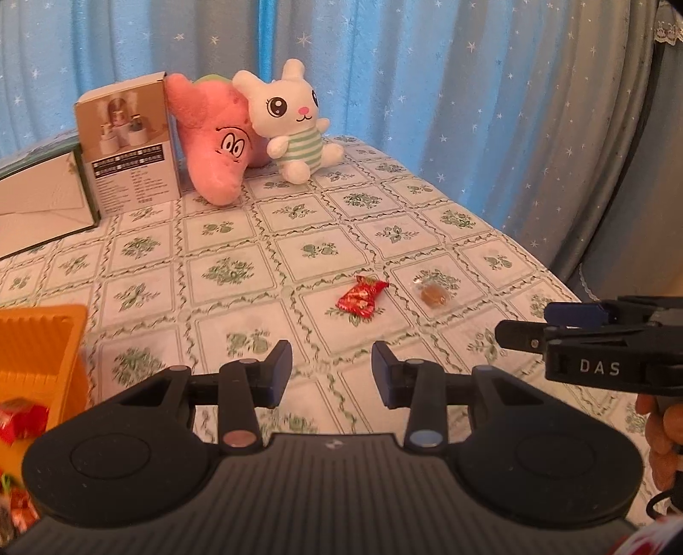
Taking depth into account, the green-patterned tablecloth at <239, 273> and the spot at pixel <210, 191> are 14.3 centimetres apart.
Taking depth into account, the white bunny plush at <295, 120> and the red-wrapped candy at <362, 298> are 27.6 centimetres apart.
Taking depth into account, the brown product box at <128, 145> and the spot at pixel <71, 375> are 32.5 centimetres apart.
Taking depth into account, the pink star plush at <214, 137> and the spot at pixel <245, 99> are 7.4 centimetres apart.
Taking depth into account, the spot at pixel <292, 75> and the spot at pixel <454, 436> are 49.6 centimetres apart.
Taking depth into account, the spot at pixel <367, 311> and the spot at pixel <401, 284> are 5.8 centimetres apart.
